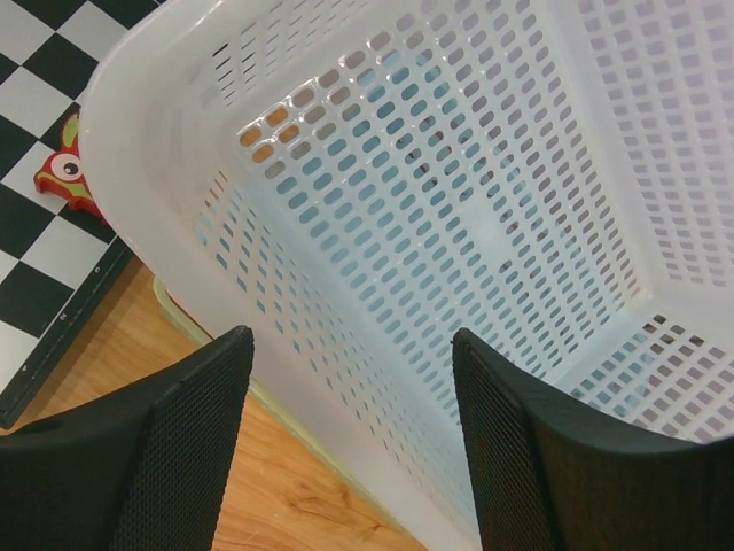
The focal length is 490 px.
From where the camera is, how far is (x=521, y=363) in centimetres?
33.8

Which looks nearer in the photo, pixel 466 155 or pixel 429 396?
pixel 466 155

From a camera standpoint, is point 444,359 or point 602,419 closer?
point 602,419

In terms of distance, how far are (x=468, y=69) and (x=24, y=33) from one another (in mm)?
292

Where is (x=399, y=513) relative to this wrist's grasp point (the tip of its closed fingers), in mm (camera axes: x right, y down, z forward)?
(18, 77, 49)

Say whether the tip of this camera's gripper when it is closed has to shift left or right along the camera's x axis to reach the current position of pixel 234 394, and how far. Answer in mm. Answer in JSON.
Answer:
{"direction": "left", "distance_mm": 30}

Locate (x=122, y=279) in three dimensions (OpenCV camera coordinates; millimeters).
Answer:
(-170, 3, 343)

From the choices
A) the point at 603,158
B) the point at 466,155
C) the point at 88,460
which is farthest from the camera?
the point at 603,158

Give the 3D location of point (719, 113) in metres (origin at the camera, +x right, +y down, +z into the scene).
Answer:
(0.176, -0.081, 0.241)

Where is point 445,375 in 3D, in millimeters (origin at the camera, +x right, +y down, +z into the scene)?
(50, 64, 315)

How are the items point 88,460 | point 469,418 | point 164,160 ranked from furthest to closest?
1. point 164,160
2. point 469,418
3. point 88,460

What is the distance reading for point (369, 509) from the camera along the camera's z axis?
403mm

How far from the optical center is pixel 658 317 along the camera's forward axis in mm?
347

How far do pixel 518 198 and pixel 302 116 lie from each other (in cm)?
13.8

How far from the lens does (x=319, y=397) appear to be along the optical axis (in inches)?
6.72

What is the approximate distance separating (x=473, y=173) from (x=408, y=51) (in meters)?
0.07

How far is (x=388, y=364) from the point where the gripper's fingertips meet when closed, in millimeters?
141

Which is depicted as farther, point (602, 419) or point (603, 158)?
point (603, 158)

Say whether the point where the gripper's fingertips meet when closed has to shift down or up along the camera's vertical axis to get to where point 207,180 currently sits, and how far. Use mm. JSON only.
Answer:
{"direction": "up", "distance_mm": 56}

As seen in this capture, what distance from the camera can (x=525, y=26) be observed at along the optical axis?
0.26 metres

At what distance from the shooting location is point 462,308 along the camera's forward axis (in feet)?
1.00

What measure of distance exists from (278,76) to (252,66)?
3.0 centimetres

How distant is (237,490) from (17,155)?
0.27 meters

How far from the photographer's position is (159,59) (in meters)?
0.12

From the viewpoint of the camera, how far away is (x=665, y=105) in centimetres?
25.7

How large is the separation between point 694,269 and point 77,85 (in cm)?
43.2

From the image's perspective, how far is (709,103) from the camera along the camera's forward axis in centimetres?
24.2
